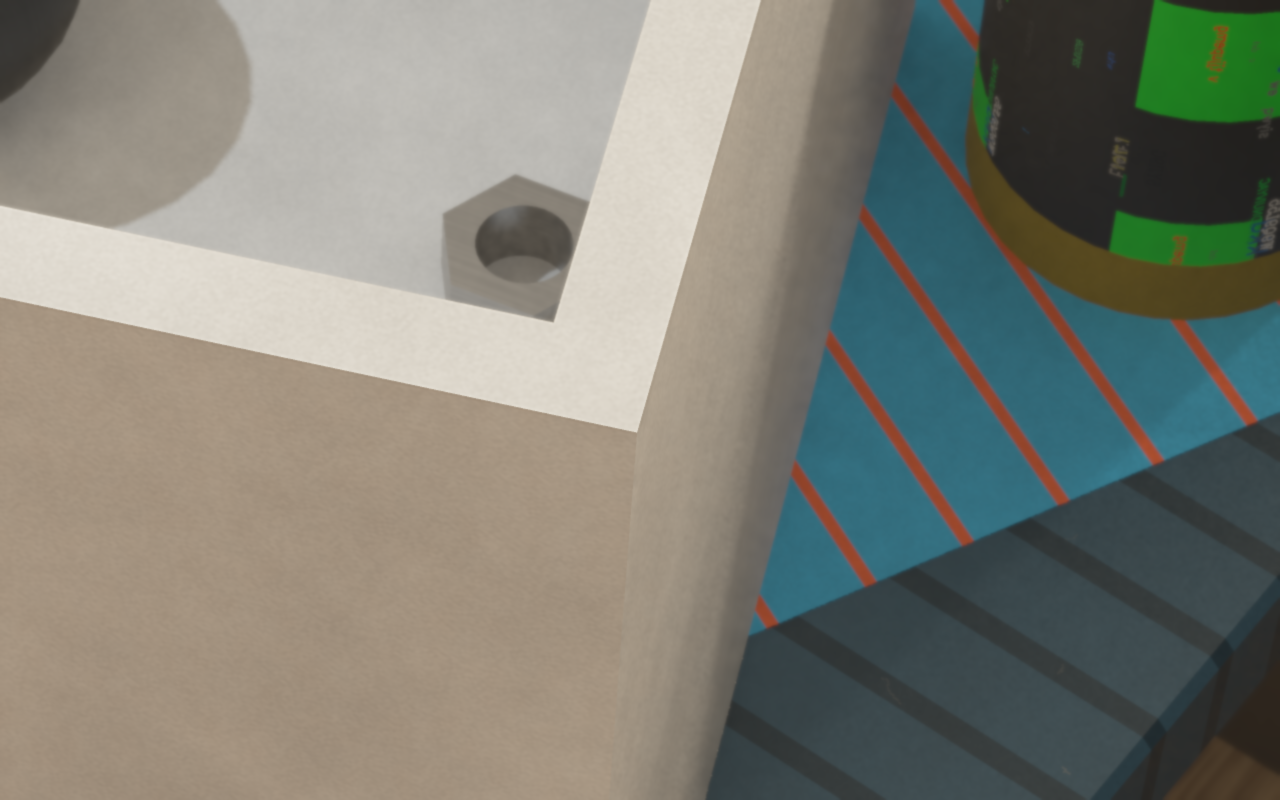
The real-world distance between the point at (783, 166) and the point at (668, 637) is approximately 0.071 meters.
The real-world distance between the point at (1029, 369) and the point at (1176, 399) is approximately 0.025 meters.
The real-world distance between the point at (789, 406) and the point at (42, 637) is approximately 0.199 meters.
